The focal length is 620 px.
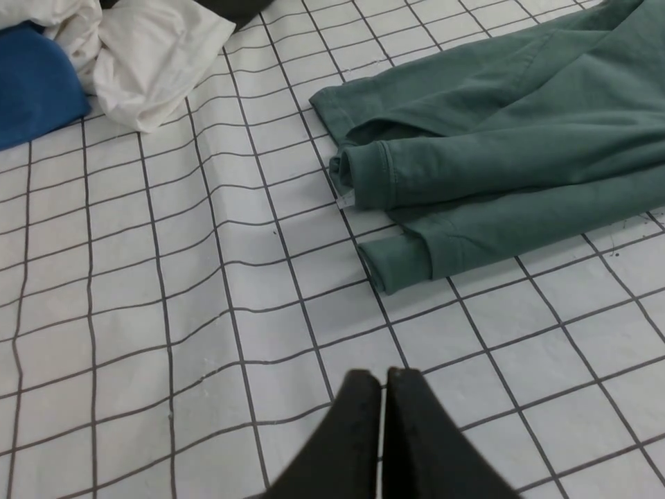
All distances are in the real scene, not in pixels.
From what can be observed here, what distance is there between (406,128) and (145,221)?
0.689 feet

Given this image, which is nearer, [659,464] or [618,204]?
[659,464]

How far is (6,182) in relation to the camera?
54.1 cm

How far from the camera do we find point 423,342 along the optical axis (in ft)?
1.223

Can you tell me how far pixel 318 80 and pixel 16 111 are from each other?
0.269 meters

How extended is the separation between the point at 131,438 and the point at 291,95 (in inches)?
12.75

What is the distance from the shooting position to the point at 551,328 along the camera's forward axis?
364 mm

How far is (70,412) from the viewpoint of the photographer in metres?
0.381

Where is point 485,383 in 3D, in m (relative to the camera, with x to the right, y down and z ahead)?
(0.086, 0.076, 0.348)

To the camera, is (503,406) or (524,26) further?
(524,26)

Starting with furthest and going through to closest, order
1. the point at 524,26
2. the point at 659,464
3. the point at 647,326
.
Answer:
the point at 524,26, the point at 647,326, the point at 659,464

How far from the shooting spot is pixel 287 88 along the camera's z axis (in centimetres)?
57.0

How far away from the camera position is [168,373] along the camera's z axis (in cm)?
38.8

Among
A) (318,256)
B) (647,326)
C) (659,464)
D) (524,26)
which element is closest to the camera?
(659,464)

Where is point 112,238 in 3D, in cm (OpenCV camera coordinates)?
(-16.3, -0.8, 47.7)

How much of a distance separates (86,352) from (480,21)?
45.3cm

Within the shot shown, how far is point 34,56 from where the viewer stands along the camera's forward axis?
0.573 m

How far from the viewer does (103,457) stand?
35.8 centimetres

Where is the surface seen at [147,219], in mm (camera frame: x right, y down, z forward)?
(-140, -23, 484)

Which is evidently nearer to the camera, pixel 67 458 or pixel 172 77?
pixel 67 458

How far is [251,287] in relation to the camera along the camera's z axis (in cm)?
41.7

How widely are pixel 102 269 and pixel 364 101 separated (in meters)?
0.248

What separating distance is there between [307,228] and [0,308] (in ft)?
0.712
